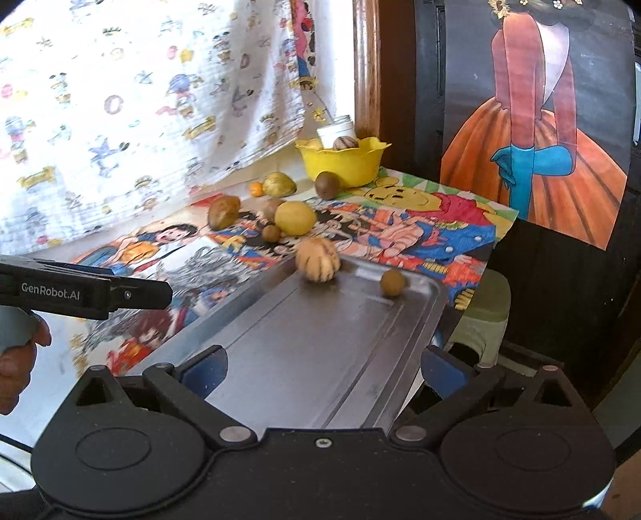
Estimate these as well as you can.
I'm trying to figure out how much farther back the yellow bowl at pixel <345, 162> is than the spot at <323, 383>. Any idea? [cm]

Looks like 35.2 cm.

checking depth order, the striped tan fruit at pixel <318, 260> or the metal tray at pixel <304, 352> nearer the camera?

The metal tray is the nearer one.

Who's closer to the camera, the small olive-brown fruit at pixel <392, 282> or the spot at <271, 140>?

The small olive-brown fruit at pixel <392, 282>, I think.

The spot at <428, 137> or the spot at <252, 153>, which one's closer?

Closer: the spot at <252, 153>

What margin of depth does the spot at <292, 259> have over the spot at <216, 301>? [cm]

Estimated 6.6 cm.

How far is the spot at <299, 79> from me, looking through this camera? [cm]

It's 58.2 cm away.

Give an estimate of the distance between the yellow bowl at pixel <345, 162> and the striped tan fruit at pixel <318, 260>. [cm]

I get 33.4 cm.

